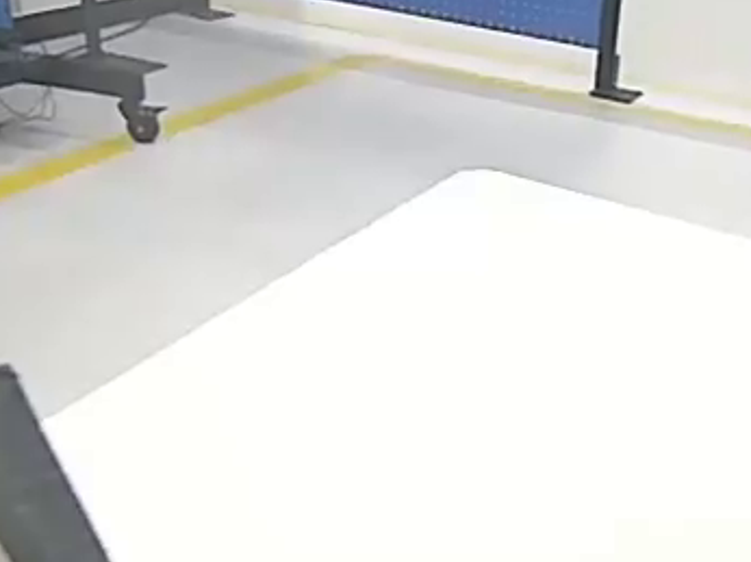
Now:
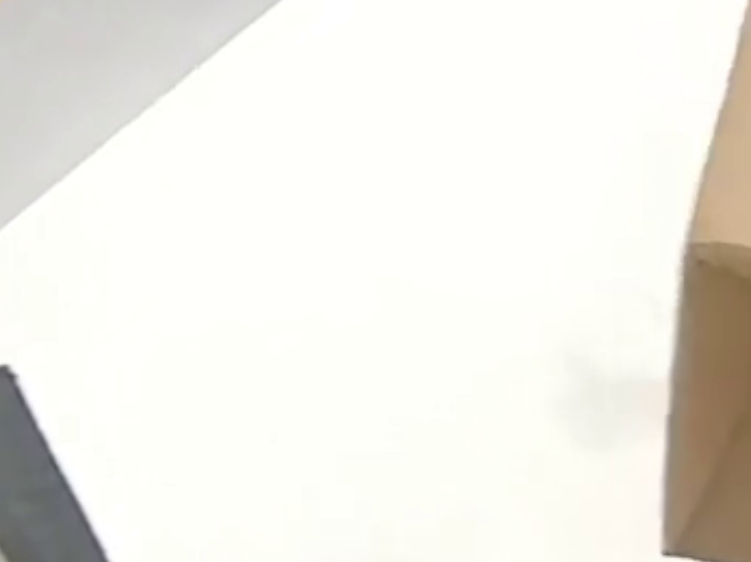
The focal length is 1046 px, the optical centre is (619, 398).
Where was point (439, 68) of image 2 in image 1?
[529, 292]
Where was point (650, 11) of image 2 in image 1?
[720, 269]
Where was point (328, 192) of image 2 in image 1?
[425, 387]
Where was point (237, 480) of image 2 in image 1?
out of view
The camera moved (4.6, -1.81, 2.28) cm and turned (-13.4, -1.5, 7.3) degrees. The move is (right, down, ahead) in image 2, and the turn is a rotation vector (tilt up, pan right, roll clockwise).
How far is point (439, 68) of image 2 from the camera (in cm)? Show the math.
Same point in image 1: (529, 292)
Lens distortion: small
Corrected for the turn = (529, 292) rotated by (13.4, 1.5, -7.3) degrees = (523, 47)
Disparity in x = 523 - 439 = 84 px
Pixels from centre = 523 - 619 = -96 px
Depth = (focal length * move right - pixels from centre * move ahead) / disparity = (1046 * 4.6 - (-96) * 2.28) / 84 = (4811.6 - (-218.88)) / 84 = 5030.48 / 84 = 59.9 cm
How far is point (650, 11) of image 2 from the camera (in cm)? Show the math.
Same point in image 1: (720, 269)
Lens distortion: small
Corrected for the turn = (720, 269) rotated by (13.4, 1.5, -7.3) degrees = (720, -6)
Disparity in x = 720 - 650 = 70 px
Pixels from centre = 720 - 619 = 101 px
Depth = (focal length * move right - pixels from centre * move ahead) / disparity = (1046 * 4.6 - 101 * 2.28) / 70 = (4811.6 - 230.28) / 70 = 4581.32 / 70 = 65.4 cm
